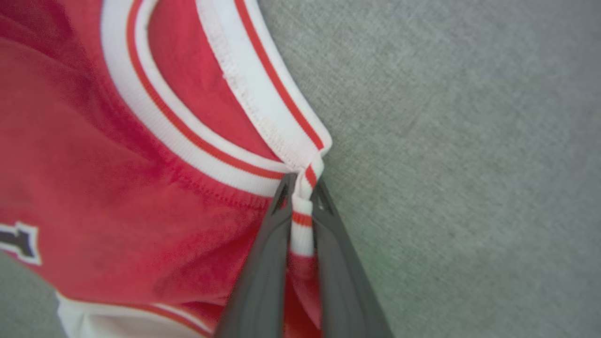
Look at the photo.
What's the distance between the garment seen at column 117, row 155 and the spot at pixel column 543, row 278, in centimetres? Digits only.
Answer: 20.1
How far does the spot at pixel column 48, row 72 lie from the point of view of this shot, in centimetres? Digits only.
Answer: 8.5
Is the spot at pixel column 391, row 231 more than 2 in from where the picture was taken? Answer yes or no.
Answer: yes
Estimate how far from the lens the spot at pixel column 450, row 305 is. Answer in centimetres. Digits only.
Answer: 10.3
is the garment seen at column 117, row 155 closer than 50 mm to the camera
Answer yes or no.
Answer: no
